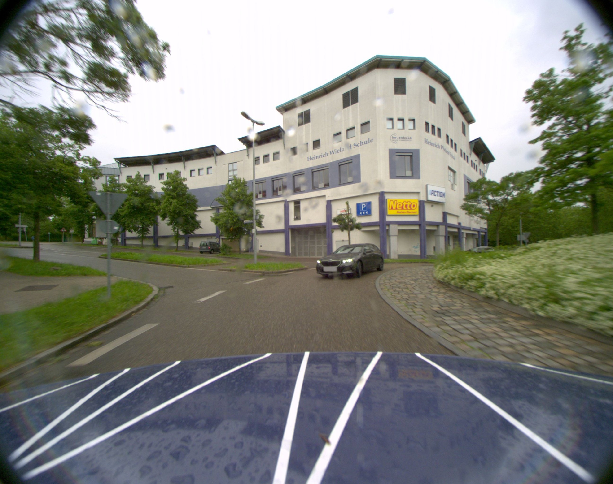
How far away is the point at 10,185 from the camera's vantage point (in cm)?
1217

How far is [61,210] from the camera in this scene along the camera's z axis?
1305 centimetres

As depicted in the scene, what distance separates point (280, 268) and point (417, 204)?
19752mm

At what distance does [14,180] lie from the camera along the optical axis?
40.0ft

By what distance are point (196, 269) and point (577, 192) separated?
19.5 meters

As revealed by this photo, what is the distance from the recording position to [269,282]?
956cm

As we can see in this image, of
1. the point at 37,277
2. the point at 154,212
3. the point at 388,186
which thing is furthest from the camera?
the point at 154,212

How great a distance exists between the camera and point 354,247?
36.3ft

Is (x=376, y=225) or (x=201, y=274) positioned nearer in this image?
(x=201, y=274)

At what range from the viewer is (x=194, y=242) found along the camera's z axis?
4045 centimetres

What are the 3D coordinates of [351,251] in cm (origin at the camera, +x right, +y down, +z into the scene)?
(208, 33, 1028)

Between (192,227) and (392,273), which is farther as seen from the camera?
(192,227)

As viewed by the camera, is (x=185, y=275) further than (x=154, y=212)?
No

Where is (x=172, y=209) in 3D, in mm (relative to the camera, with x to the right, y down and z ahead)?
(-19015, -4941, 30238)

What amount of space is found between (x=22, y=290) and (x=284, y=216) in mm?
27068

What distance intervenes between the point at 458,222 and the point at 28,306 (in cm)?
3872

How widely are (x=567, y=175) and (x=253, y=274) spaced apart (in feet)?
47.1

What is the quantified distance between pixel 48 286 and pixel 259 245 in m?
27.2

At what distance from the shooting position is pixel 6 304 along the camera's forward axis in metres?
6.12

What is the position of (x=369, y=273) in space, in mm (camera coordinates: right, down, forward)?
(2713, 1265, 9431)

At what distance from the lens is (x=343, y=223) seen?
23432mm

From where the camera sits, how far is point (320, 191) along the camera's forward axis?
2965 cm

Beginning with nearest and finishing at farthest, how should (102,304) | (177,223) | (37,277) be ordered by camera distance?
(102,304)
(37,277)
(177,223)
